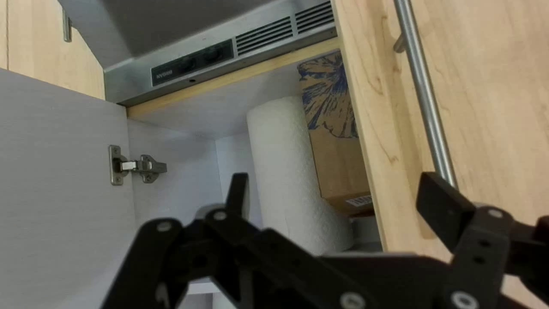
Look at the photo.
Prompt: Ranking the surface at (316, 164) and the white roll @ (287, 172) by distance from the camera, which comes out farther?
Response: the white roll @ (287, 172)

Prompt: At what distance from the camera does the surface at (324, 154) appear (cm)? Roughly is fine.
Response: 40 cm

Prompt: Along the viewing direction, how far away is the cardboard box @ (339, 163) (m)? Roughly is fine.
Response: 0.39 m

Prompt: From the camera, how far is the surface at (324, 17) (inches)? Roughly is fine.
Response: 16 in

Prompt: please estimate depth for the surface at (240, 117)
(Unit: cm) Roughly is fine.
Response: 62 cm

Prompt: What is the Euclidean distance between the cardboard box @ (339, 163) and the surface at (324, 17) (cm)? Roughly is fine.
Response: 19 cm

